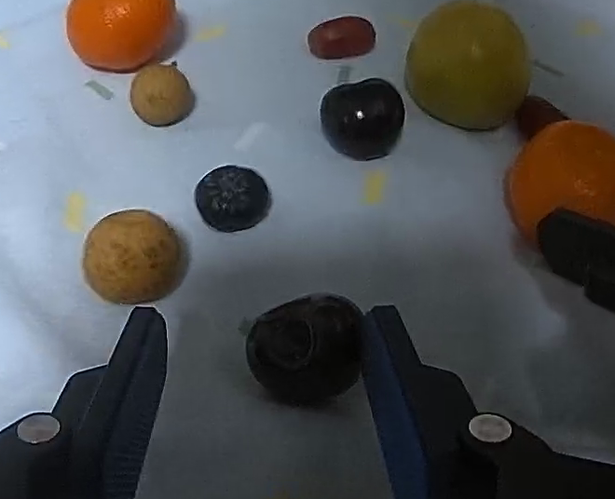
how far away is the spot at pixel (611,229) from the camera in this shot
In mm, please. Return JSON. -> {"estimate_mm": 124}
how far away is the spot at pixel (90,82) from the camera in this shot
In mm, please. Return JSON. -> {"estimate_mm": 207}
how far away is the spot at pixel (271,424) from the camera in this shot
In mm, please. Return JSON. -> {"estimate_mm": 134}
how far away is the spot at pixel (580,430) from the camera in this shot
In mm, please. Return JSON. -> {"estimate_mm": 136}
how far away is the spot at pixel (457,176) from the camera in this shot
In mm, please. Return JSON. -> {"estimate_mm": 190}
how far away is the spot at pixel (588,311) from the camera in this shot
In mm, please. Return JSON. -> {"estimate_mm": 159}
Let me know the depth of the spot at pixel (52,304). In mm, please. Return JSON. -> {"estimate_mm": 145}
